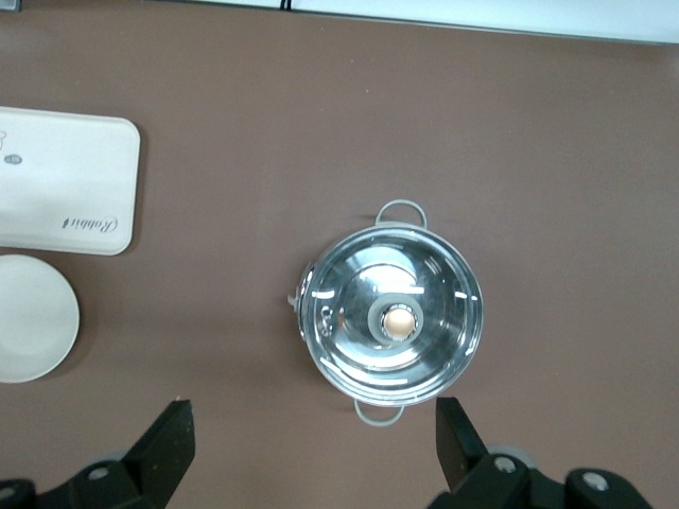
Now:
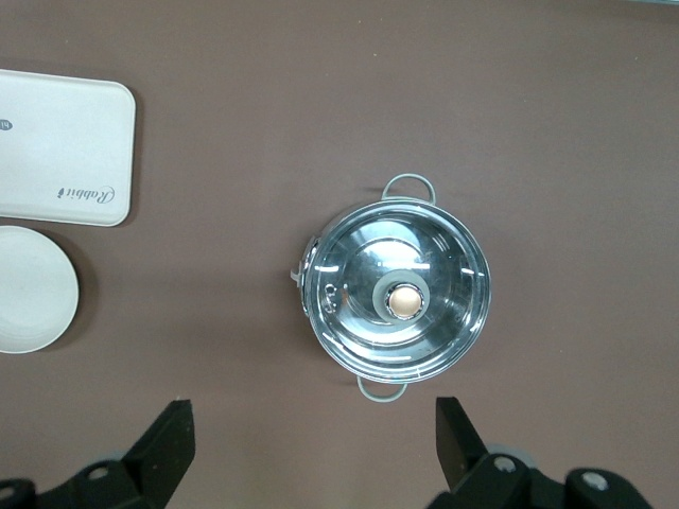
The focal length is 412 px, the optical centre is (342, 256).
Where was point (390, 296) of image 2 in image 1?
[385, 317]
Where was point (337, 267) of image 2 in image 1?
[333, 292]
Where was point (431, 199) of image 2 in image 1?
[422, 224]
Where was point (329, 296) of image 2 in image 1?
[325, 319]
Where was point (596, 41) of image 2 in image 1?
[574, 77]
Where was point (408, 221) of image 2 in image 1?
[401, 245]
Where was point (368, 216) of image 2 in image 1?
[362, 241]
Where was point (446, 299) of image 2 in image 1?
[440, 322]
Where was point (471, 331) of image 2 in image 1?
[466, 352]
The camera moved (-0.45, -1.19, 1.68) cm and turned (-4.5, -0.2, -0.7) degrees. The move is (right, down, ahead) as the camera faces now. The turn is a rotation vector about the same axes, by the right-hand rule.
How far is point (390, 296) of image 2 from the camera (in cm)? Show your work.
Same point in image 1: (385, 317)
Lens distortion: small
Corrected for the turn = (385, 317) rotated by (4.5, 0.2, 0.7) degrees = (386, 285)
Parallax in y = 285 − 296 = -11 px
Pixels from centre = 285 − 256 = 29 px
Depth = (focal length × move down − pixels from centre × move ahead) / parallax = (412 × (-1.19) − 29 × 1.68) / (-11) = (-490.28 − 48.72) / (-11) = -539 / (-11) = 49.0 cm
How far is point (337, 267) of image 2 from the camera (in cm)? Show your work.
Same point in image 1: (333, 292)
Lens distortion: small
Corrected for the turn = (333, 292) rotated by (4.5, 0.2, 0.7) degrees = (334, 259)
Parallax in y = 259 − 267 = -8 px, too small to triangulate
Depth ≈ 60.3 cm
